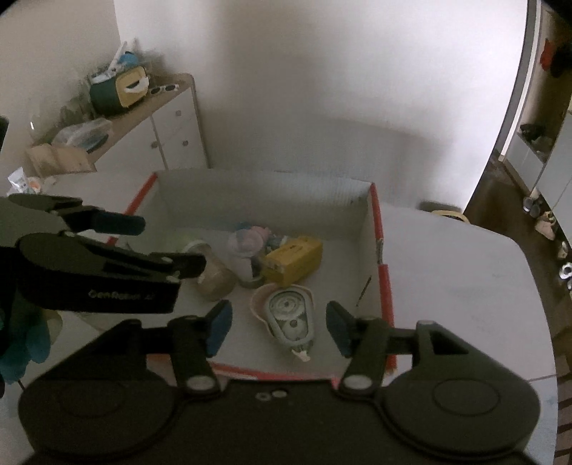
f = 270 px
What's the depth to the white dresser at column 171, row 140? Around 0.850 meters
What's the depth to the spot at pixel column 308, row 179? Around 0.290 meters
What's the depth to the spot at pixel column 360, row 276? Around 0.298 meters
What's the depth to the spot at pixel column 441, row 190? Around 1.024 meters
